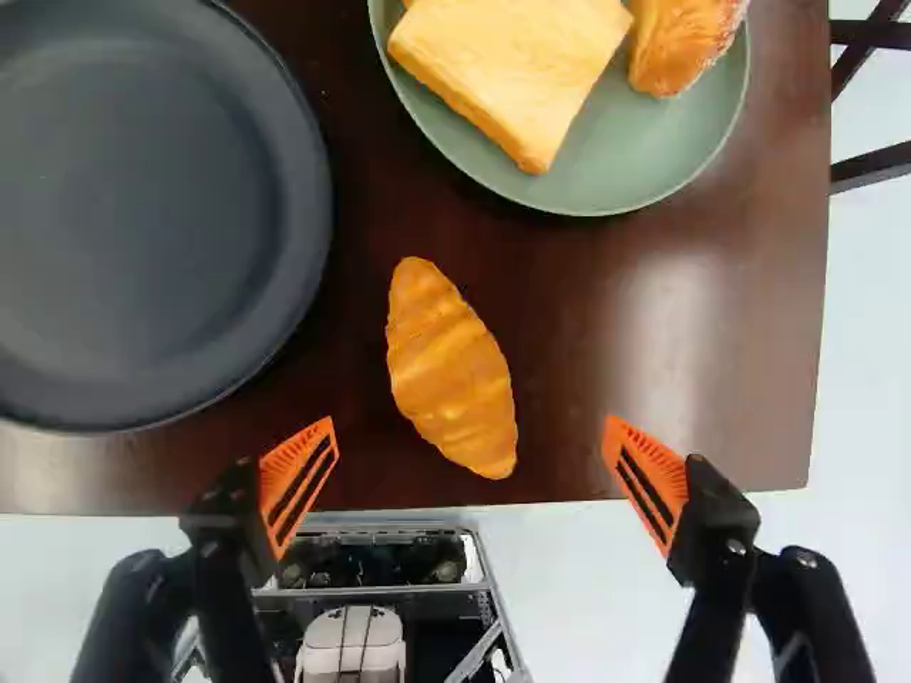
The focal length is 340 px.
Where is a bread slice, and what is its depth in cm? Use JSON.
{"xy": [513, 63], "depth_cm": 19.2}
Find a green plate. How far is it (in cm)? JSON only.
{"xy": [614, 178], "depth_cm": 22.8}
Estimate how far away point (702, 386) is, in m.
0.255
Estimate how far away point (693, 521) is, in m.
0.111
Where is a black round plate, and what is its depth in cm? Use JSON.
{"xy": [143, 214], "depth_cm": 18.7}
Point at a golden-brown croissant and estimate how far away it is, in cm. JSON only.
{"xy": [450, 370], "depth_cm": 18.0}
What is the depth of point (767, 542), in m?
1.063
